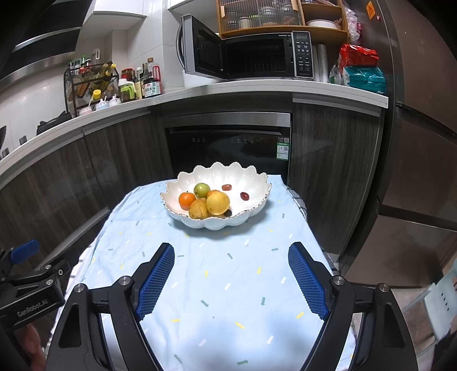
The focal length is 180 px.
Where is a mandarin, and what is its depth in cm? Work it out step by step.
Position in the image: (187, 200)
Endpoints: (181, 207), (190, 192)
Apparent size = √((190 - 181)² + (207 - 192)²) = 17 px
True size ≈ 4.6 cm
Depth = focal length · true size / apparent size = 180 · 4.6 / 17 = 48.7 cm
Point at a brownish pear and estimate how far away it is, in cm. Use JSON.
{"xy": [199, 209], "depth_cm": 41.3}
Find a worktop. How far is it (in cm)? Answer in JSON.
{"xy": [228, 285], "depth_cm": 27.7}
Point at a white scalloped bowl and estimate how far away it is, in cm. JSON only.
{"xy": [238, 184], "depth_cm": 53.8}
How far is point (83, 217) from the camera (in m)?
0.507
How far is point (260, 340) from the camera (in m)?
0.186
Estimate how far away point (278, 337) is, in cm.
18.6
